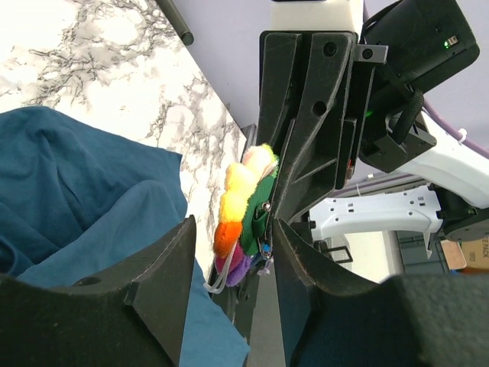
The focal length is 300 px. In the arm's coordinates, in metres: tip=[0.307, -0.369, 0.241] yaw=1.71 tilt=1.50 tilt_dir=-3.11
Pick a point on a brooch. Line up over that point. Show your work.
Brooch: at (241, 183)
Spot straight below the gripper: (233, 225)
Error right in the picture ≈ -0.020 m, ignoring height (the point only appears right of the landing spot because of the viewpoint)
Error up in the picture ≈ 0.008 m
Picture right, in the arm's axes = (cos(yaw), sin(yaw)) = (cos(1.71), sin(1.71)) = (-0.139, 0.990)
Picture up, in the arm's axes = (-sin(yaw), cos(yaw)) = (-0.990, -0.139)
Move = error right · picture right + error up · picture up = -0.020 · (-0.139, 0.990) + 0.008 · (-0.990, -0.139) = (-0.005, -0.021) m
New position = tip + move = (0.307, -0.369) + (-0.005, -0.021) = (0.302, -0.390) m
Distance to move = √((-0.005)² + (-0.021)²) = 0.022 m
Lined up before the move (within 0.02 m)? 0.022 ≥ 0.02, so no
